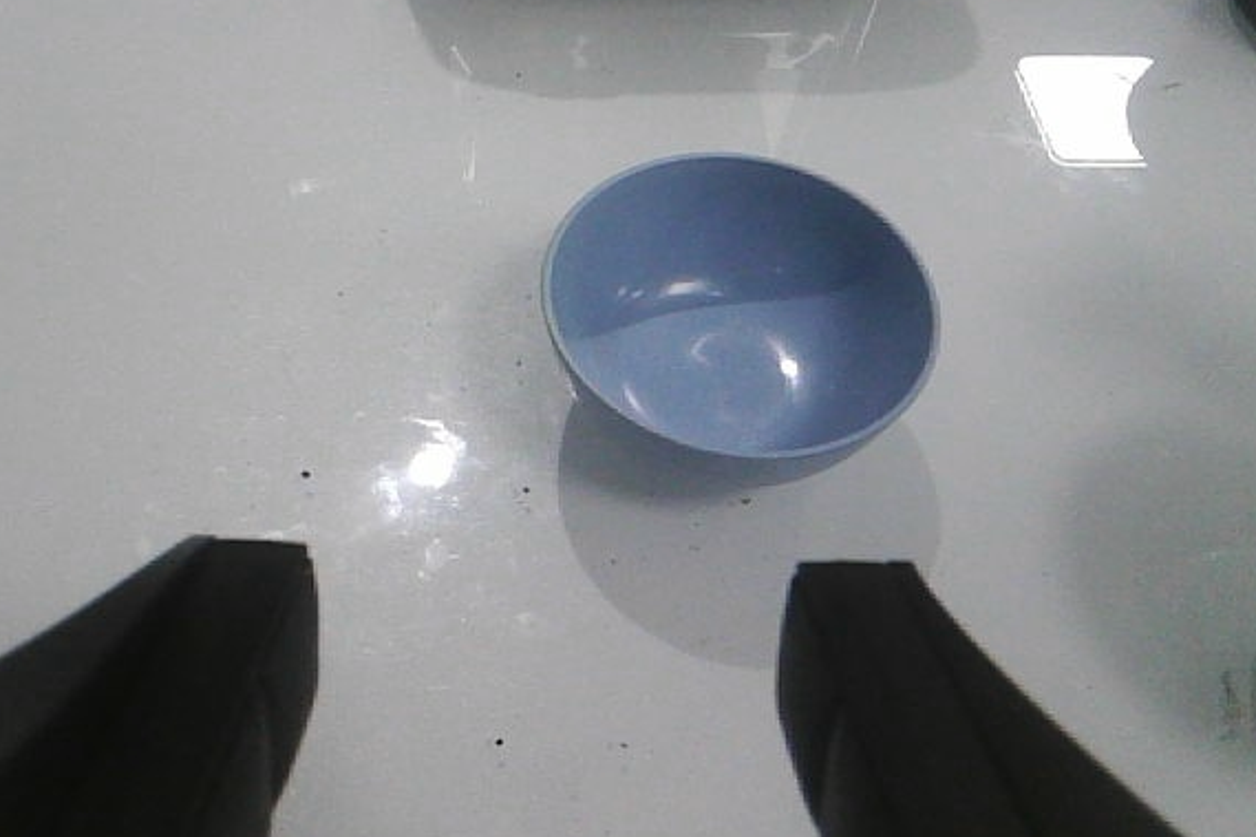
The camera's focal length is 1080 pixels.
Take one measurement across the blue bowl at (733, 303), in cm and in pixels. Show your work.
Physical size ~ 13.3 cm
Edge pixels: (557, 234), (924, 381)
Size in the image = sqrt((924 - 557)**2 + (381 - 234)**2) = 395 px
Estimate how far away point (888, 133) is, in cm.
50.3
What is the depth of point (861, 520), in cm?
38.4
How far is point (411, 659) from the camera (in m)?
0.346
